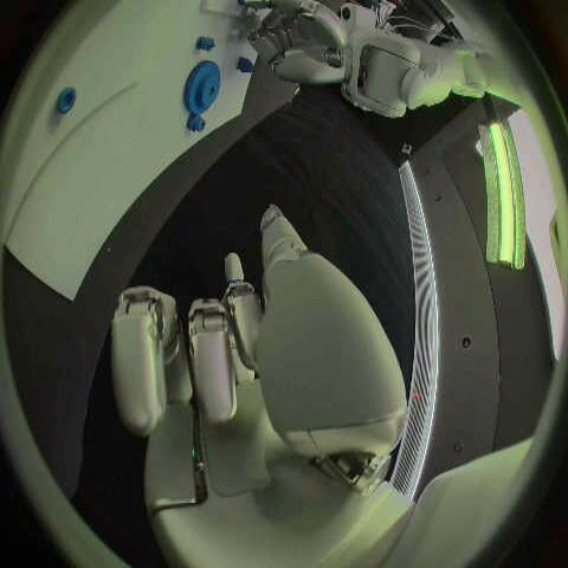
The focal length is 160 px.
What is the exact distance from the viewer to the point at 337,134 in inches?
51.30

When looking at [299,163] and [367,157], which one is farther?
[367,157]

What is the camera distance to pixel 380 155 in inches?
69.21

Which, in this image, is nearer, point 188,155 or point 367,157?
point 188,155

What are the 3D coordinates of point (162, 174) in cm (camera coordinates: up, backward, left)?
(13.3, -17.8, 17.6)

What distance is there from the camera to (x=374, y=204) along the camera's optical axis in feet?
3.869

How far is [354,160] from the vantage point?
126.4 centimetres

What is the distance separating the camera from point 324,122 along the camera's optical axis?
127.2 cm

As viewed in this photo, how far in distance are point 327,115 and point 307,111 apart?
1.225 feet

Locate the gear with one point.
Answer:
[201,86]

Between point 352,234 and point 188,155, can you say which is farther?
point 352,234

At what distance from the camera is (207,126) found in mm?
198

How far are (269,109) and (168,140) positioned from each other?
428 mm

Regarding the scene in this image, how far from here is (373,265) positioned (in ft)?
3.081

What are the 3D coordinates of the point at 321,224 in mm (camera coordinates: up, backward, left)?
(265, -826, -226)

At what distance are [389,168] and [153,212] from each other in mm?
2759

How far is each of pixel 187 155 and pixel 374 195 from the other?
1526 mm

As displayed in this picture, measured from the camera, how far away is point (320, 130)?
1.164 metres
